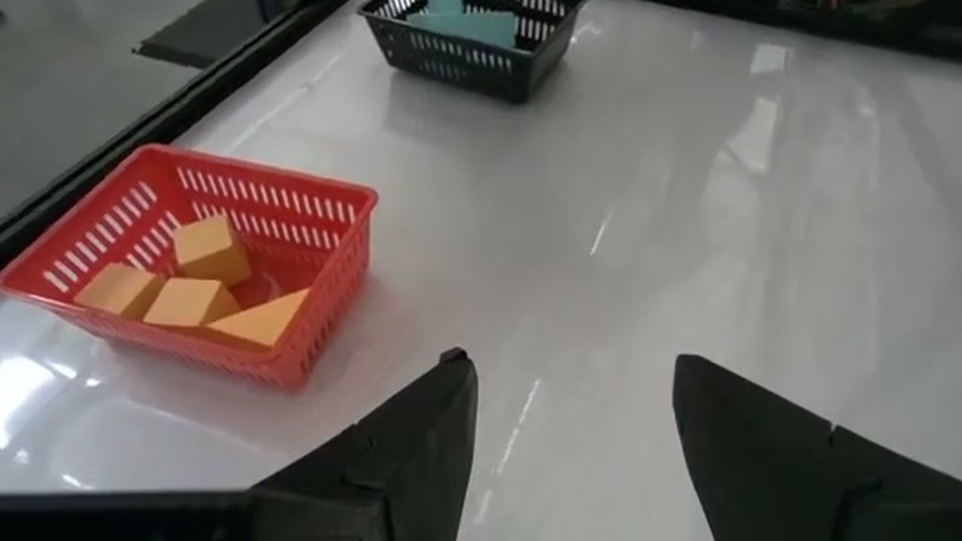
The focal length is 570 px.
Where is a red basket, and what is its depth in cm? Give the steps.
Pixel: (313, 334)
Edge pixels: (61, 215), (355, 296)
Size in pixels = sqrt((355 - 61)^2 + (296 - 215)^2) = 305 px
True size: about 15.4 cm
Distance from the camera = focal length * true size / size in pixels = 570 * 15.4 / 305 = 28.8 cm
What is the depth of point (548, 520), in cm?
25.4
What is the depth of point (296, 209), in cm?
32.1
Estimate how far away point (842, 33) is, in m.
0.51
